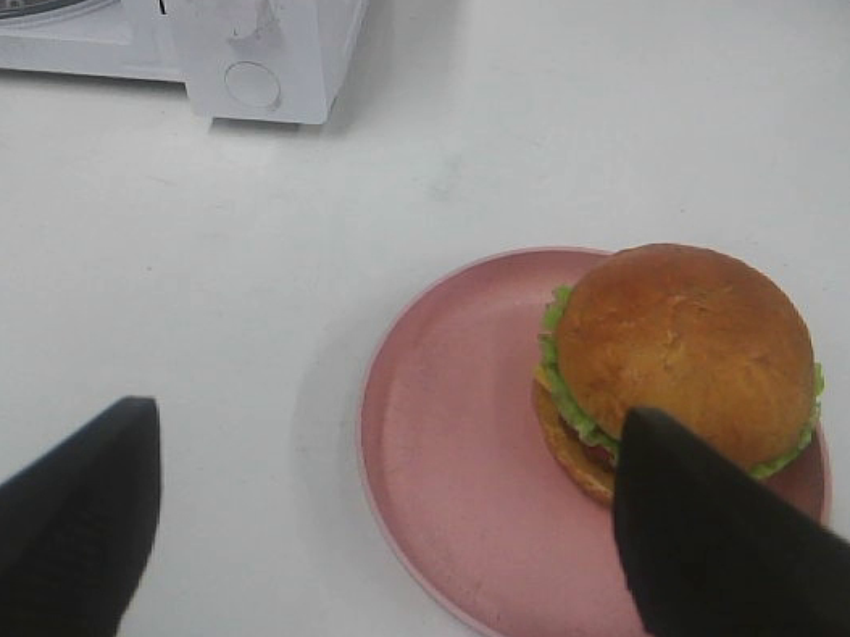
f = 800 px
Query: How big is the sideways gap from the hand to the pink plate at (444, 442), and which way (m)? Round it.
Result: 0.03 m to the right.
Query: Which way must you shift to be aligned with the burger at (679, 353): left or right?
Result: Right.
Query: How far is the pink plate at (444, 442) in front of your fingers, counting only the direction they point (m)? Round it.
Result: 0.23 m.
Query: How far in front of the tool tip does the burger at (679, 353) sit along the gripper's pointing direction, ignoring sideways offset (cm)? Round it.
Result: 17 cm.
